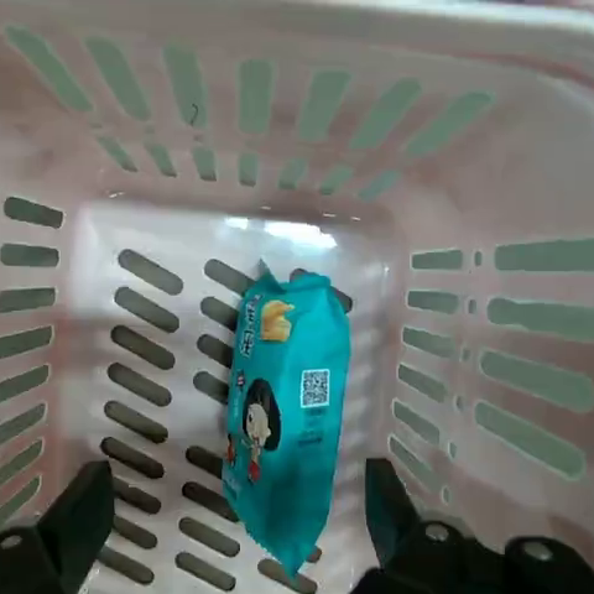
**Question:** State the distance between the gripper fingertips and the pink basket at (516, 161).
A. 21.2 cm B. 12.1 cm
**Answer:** B. 12.1 cm

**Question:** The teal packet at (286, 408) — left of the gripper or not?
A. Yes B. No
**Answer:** B. No

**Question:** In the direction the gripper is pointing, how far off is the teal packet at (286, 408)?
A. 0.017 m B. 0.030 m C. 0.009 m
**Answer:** B. 0.030 m

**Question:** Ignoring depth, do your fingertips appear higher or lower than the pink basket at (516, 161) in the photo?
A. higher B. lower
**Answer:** B. lower

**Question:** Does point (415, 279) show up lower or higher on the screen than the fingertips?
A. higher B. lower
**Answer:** A. higher

